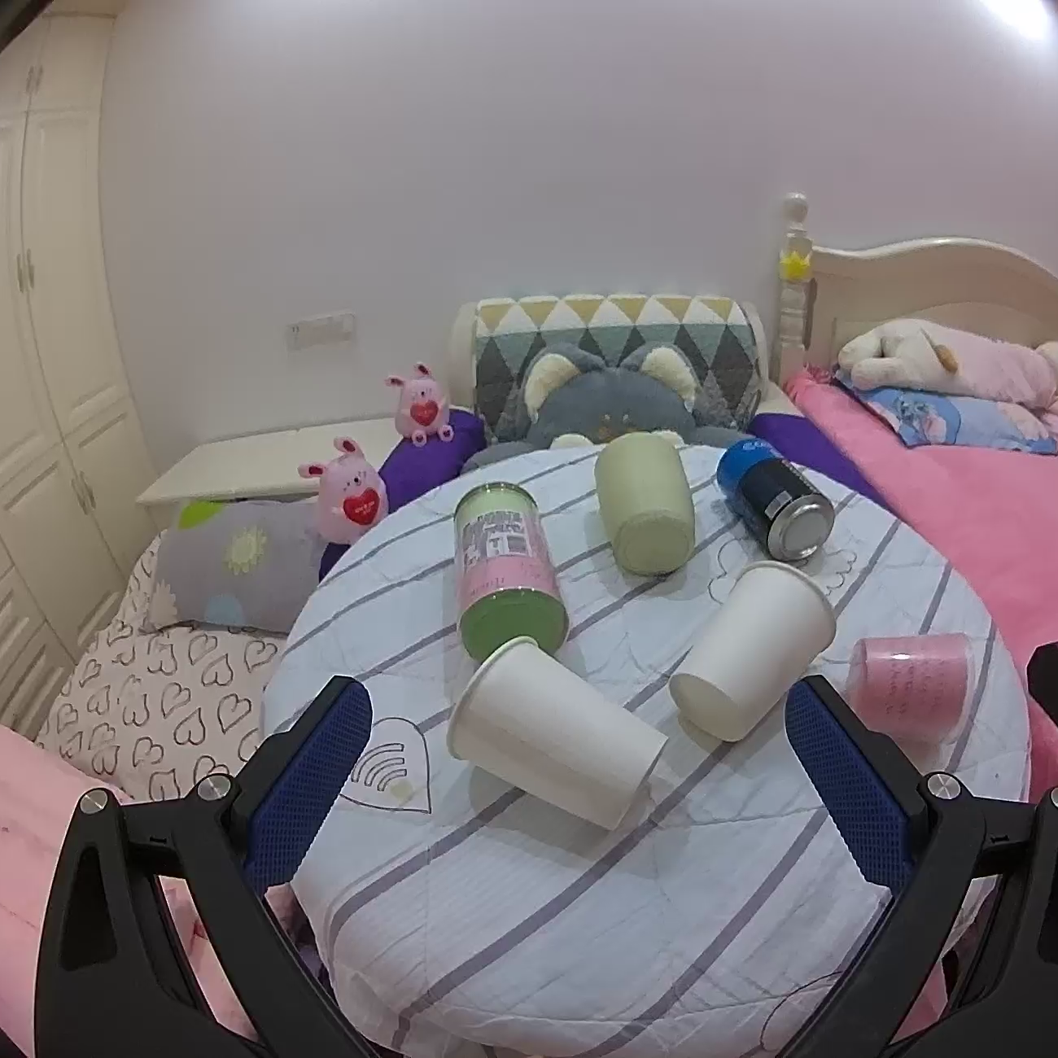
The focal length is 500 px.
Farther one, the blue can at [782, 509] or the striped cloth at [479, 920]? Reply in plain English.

Looks like the blue can.

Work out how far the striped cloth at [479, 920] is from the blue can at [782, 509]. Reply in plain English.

Looks like 32.9 centimeters.

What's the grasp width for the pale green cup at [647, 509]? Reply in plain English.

6.9 centimeters, roughly.

